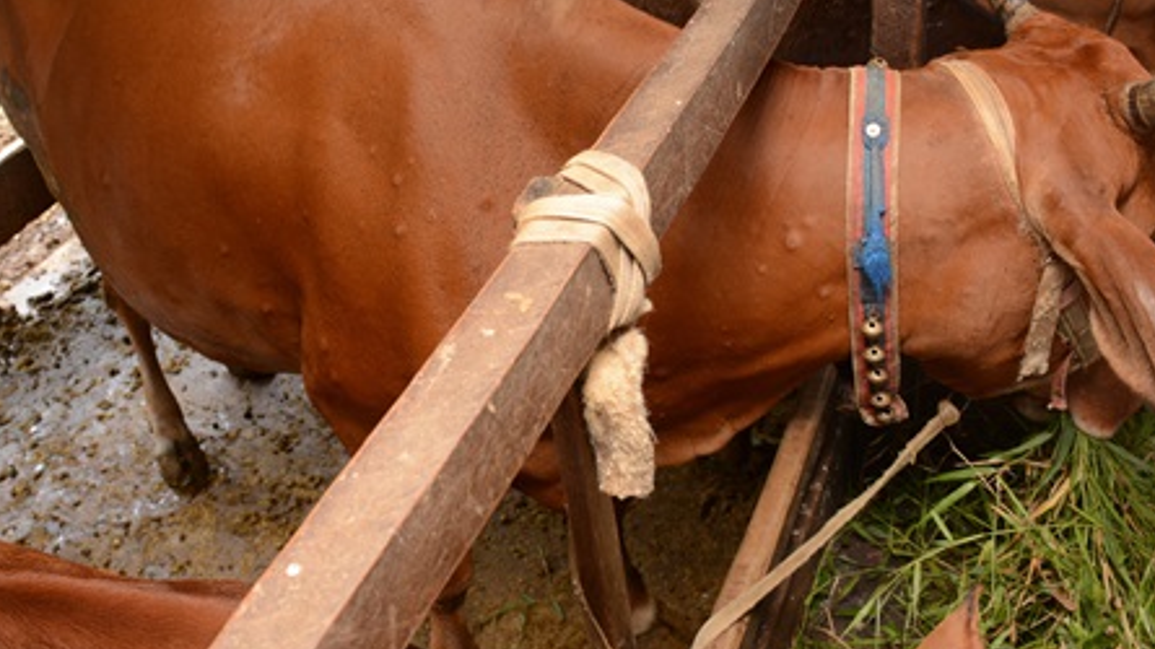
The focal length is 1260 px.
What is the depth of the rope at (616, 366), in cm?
143.5
